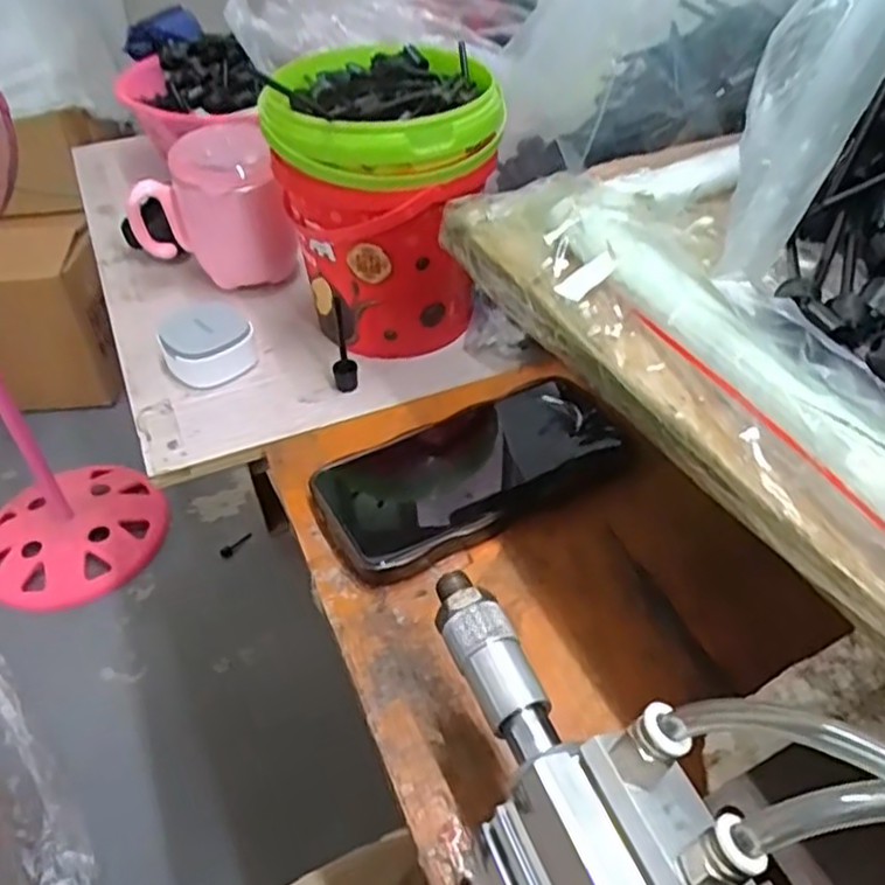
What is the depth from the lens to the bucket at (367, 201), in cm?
47.9
